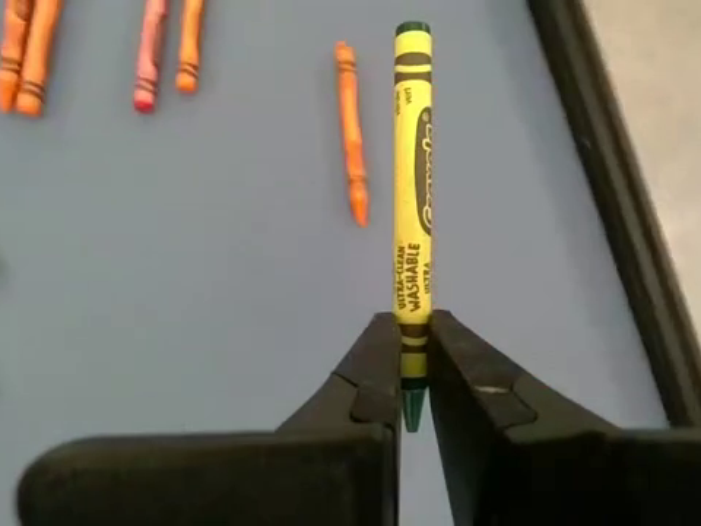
Question: how much further back is pixel (117,73) compared to the yellow crayon at (411,190)
Answer: My estimate is 5.3 inches.

Question: Tell me the distance from the camera to pixel (104,383).
Answer: 8.9 inches.

Question: Roughly how far is pixel (538,385) from the yellow crayon at (411,190) in the actual scene?
Answer: It comes to 1.9 inches.

Question: Give me the range from the camera to pixel (538,385).
Answer: Its depth is about 2.8 inches.

Question: What's the distance to pixel (164,209) from the camera position?
Answer: About 9.2 inches.

Question: Which one is more distant from the lens: pixel (86,408) or pixel (646,402)?
Answer: That's pixel (646,402).

